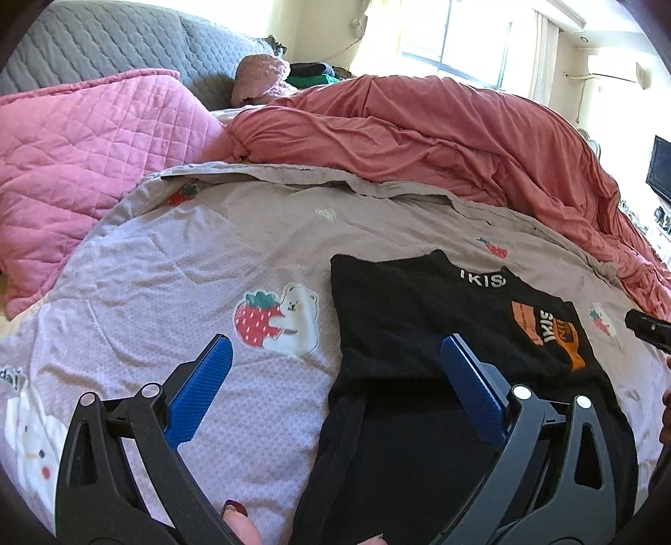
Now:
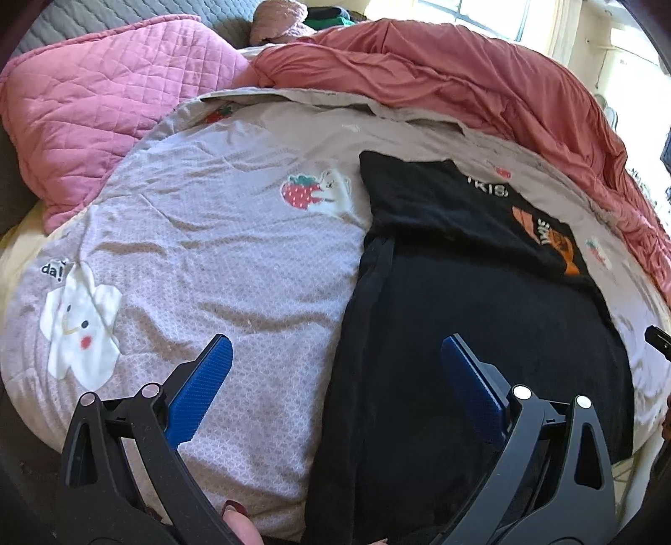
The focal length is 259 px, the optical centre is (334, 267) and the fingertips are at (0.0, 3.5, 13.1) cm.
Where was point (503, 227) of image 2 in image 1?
[502, 344]
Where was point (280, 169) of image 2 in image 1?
[236, 281]
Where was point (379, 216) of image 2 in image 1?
[349, 362]
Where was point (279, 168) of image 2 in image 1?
[234, 280]
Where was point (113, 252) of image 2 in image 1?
[59, 377]
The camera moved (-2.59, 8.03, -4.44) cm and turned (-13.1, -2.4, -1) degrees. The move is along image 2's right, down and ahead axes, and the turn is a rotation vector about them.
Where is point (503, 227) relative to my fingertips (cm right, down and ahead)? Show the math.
Match in image 1: (502, 344)
Lens distortion: too large to triangulate
Depth ≈ 26.4 cm
Right of the camera ≈ 20.4 cm
Down from the camera ≈ -4.9 cm
Offset = (right, down, depth) - fingertips = (20.4, -4.9, 26.4) - (0.0, 3.5, 13.1) = (20.4, -8.4, 13.3) cm
Would closing now pinch that exact spot? no
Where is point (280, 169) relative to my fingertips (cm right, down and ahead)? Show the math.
Match in image 1: (236, 281)
Lens distortion: too large to triangulate
Depth ≈ 31.5 cm
Right of the camera ≈ -7.1 cm
Down from the camera ≈ -12.9 cm
Offset = (right, down, depth) - fingertips = (-7.1, -12.9, 31.5) - (0.0, 3.5, 13.1) = (-7.1, -16.4, 18.4) cm
Would closing now pinch that exact spot? no
